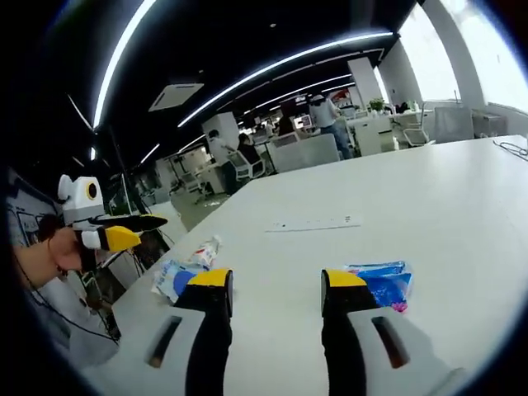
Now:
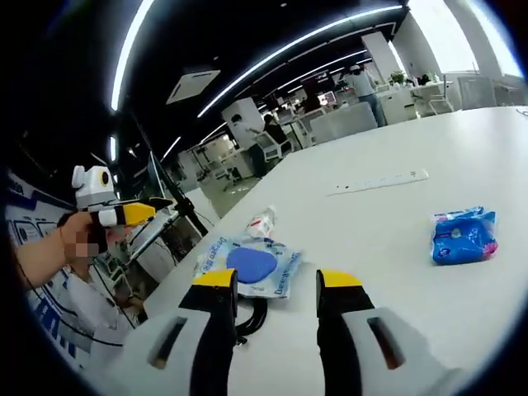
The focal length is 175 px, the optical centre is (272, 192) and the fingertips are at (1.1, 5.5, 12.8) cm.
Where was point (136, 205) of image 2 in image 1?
[118, 230]
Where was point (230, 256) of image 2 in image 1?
[176, 276]
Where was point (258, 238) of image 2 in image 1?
[199, 265]
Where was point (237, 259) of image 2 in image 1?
[180, 280]
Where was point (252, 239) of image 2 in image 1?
[194, 265]
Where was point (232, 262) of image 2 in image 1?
[177, 282]
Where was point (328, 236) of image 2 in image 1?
[255, 271]
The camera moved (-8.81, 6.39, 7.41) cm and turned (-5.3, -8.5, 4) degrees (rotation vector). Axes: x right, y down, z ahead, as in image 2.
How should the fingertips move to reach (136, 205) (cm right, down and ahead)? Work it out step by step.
Match in image 1: (118, 230)
Lens distortion: too large to triangulate
Depth by eye ≈ 17.0 cm
Right of the camera ≈ -17.2 cm
Down from the camera ≈ 1.6 cm
From the fingertips = (right, down, depth) − fingertips = (-17.2, 1.6, 17.0) − (1.1, 5.5, 12.8) = (-18.3, -3.9, 4.2) cm
If I closed now, would that point be between the fingertips? no
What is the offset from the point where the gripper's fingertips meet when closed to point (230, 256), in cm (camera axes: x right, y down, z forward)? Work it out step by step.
Match in image 1: (176, 276)
Lens distortion: too large to triangulate
Depth by eye ≈ 34.3 cm
Right of the camera ≈ -8.9 cm
Down from the camera ≈ 13.3 cm
From the fingertips = (right, down, depth) − fingertips = (-8.9, 13.3, 34.3) − (1.1, 5.5, 12.8) = (-10.0, 7.8, 21.5) cm
If I closed now, would that point be between the fingertips? no
